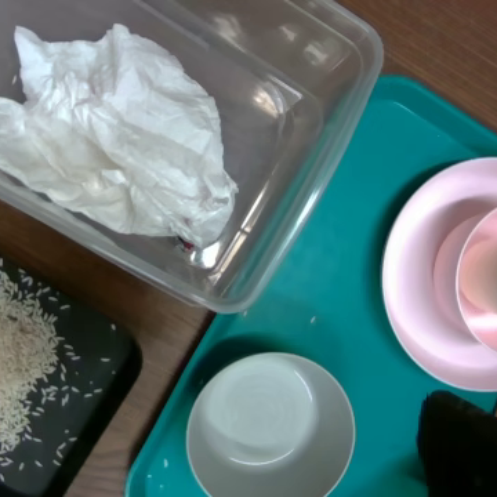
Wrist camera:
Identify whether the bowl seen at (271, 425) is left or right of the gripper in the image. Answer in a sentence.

Relative to the end effector, the bowl seen at (271, 425) falls on the right.

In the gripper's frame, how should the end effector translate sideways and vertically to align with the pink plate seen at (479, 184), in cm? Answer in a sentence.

The alignment correction needed for the pink plate seen at (479, 184) in the end effector's frame is 22.5 centimetres to the right and 4.1 centimetres down.

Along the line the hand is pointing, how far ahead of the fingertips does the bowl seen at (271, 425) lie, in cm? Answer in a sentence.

Along the tool axis, the bowl seen at (271, 425) sits beyond the tool tip by 19.0 centimetres.

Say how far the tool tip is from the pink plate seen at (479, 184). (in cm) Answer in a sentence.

The distance separating the pink plate seen at (479, 184) from the fingertips is 36.5 centimetres.

